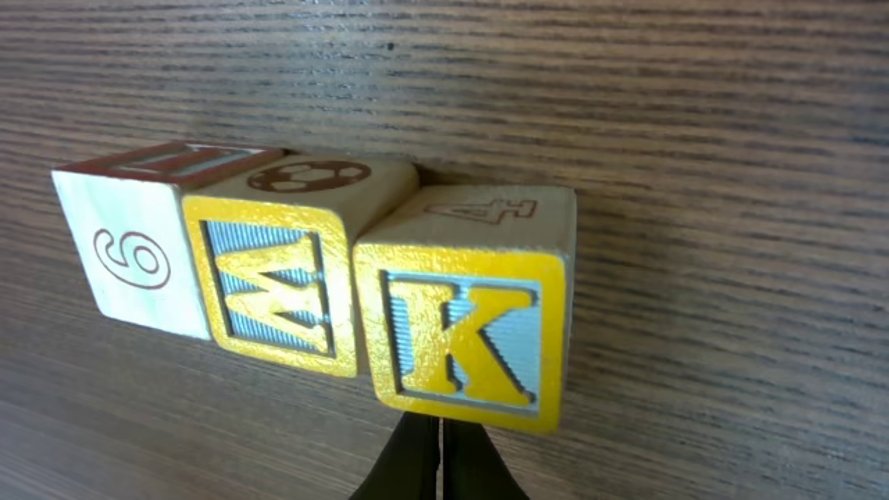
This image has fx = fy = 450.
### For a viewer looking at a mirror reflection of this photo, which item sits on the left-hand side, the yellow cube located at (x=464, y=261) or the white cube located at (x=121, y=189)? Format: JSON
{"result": "the yellow cube"}

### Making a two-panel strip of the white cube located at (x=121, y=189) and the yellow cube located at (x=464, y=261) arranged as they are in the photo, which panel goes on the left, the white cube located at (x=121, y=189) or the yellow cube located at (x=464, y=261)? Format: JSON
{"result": "the white cube"}

